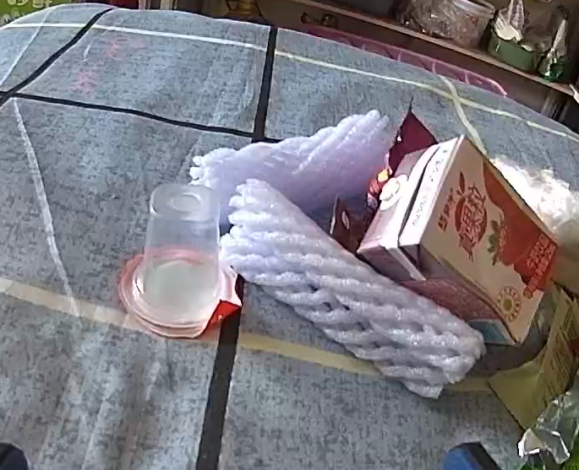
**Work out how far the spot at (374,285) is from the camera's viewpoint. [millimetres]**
approx. 177 mm

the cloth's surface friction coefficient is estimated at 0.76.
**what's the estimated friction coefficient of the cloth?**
about 0.76

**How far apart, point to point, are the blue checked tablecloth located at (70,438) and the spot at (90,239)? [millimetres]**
approx. 92 mm

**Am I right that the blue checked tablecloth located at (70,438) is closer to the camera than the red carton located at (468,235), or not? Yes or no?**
yes

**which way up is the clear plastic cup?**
it's upside down, with its base facing up.

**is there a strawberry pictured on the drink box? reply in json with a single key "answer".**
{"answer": "yes"}

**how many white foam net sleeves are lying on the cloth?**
there are two foam net sleeves.

